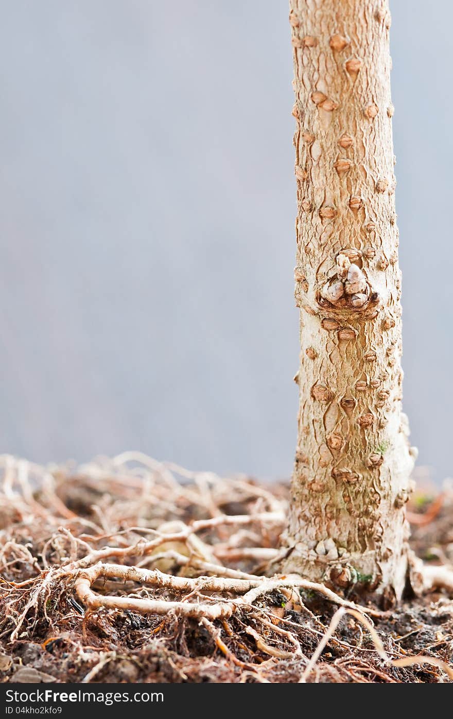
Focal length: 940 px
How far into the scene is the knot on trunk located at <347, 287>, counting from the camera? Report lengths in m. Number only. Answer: 0.239
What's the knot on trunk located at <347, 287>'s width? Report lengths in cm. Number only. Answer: 1.5
